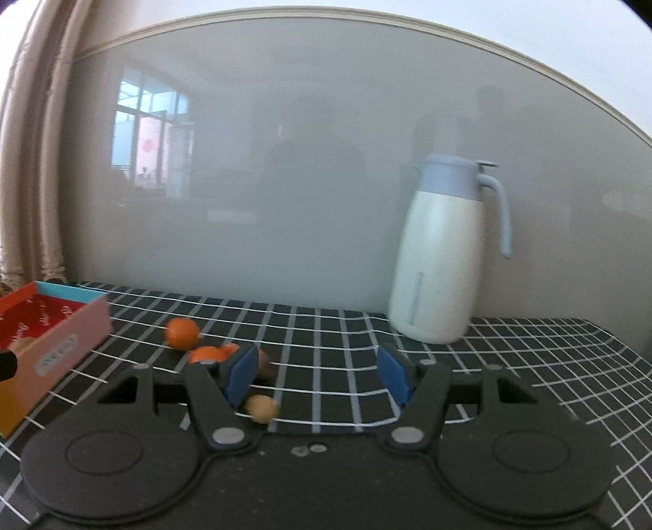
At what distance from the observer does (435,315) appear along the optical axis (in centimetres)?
38.9

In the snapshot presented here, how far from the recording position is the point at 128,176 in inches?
18.10

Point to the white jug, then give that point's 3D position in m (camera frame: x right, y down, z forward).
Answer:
(444, 261), at (0.161, -0.021, 0.373)

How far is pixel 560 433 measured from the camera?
0.151ft

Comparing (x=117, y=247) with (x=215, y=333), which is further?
(x=117, y=247)

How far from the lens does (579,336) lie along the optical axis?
1.418 feet

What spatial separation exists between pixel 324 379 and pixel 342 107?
0.400 m

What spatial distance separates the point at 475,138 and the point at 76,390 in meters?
0.662

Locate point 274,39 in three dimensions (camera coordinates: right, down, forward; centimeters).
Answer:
(-8.0, -40.4, 39.4)

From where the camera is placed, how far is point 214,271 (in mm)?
506

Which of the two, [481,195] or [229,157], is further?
[229,157]

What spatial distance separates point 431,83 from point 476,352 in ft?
1.437

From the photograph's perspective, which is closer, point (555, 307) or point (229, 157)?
point (229, 157)

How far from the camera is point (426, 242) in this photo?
0.382 meters

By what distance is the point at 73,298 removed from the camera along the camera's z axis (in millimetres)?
315

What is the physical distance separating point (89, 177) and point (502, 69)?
837mm

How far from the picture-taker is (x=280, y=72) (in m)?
0.413

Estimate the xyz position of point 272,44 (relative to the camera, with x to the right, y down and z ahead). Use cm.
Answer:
(-8.3, -39.5, 39.7)
